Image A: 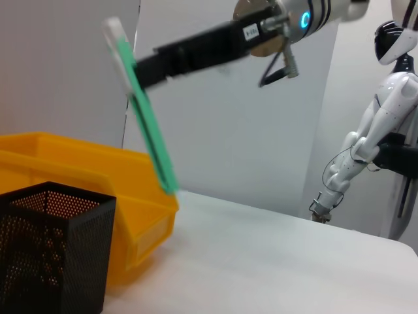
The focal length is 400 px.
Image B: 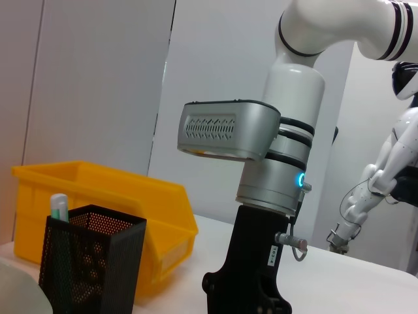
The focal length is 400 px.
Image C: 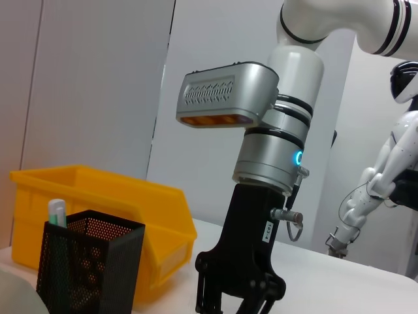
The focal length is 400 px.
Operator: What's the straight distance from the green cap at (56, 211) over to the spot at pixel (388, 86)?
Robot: about 2376 mm
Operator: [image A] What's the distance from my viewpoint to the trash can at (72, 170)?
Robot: about 388 mm
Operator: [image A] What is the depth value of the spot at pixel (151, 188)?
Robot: about 509 mm
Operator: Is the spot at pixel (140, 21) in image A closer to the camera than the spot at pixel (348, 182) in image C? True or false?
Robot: true
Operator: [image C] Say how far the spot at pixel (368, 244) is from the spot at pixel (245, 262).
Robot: about 2320 mm
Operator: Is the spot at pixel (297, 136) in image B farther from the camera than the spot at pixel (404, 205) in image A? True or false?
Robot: false
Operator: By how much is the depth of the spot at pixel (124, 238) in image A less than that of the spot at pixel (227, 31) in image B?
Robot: 496 mm
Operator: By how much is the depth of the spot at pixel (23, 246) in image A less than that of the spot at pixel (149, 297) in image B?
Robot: 188 mm
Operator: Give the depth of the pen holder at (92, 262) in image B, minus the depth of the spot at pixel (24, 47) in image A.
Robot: -176 mm
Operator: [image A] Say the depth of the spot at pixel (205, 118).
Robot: about 828 mm
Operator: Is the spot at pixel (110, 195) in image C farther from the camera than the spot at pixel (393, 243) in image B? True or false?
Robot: false
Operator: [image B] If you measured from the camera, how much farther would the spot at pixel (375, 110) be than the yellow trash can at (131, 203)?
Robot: about 1937 mm
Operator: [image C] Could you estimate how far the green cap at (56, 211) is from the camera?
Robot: about 372 mm
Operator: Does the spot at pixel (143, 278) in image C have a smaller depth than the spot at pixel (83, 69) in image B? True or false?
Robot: true
